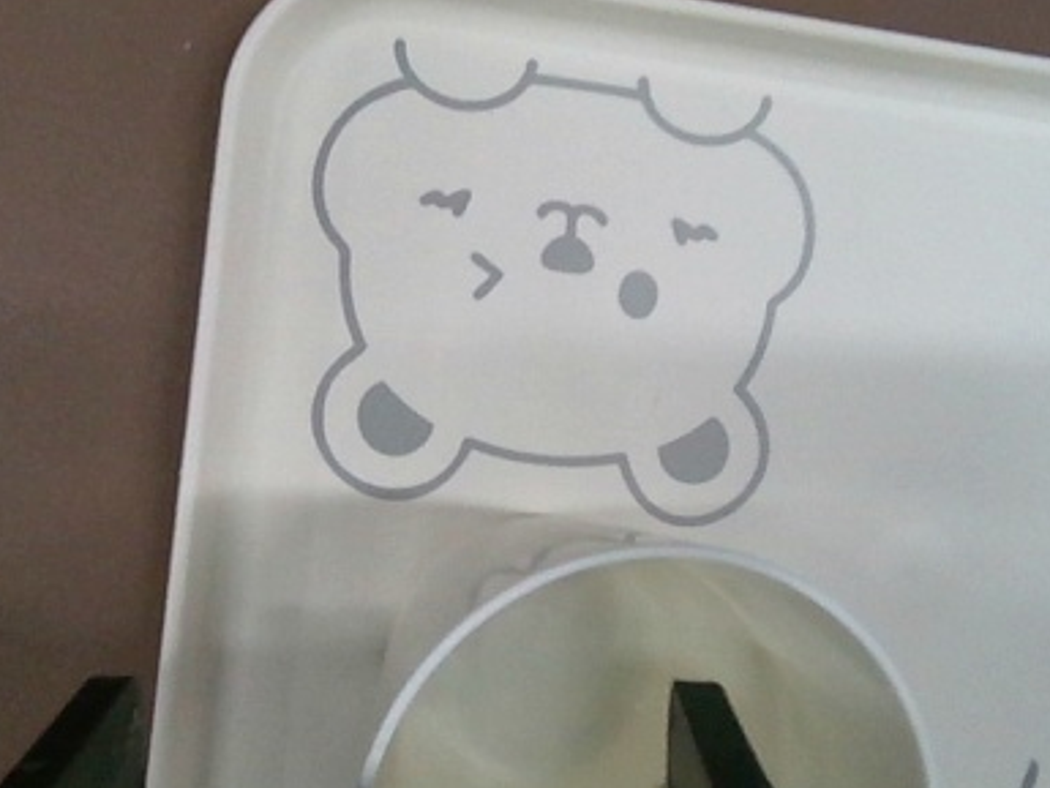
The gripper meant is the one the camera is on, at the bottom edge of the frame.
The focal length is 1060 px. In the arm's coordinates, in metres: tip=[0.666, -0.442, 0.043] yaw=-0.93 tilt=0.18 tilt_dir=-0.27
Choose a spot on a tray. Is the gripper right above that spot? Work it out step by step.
Tray: at (936, 328)
Going straight down, the gripper lands at: (388, 682)
Error right in the picture ≈ 0.118 m
Error up in the picture ≈ 0.067 m
Picture right, in the arm's axes = (cos(yaw), sin(yaw)) = (cos(-0.93), sin(-0.93)) = (0.598, -0.802)
Picture up, in the arm's axes = (-sin(yaw), cos(yaw)) = (0.802, 0.598)
Move = error right × picture right + error up × picture up = 0.118 × (0.598, -0.802) + 0.067 × (0.802, 0.598) = (0.124, -0.055) m
New position = tip + move = (0.666, -0.442) + (0.124, -0.055) = (0.790, -0.497) m
Length of the move = √(0.124² + (-0.055)²) = 0.136 m
Lined up (within 0.02 m)? 0.136 ≥ 0.02, so no
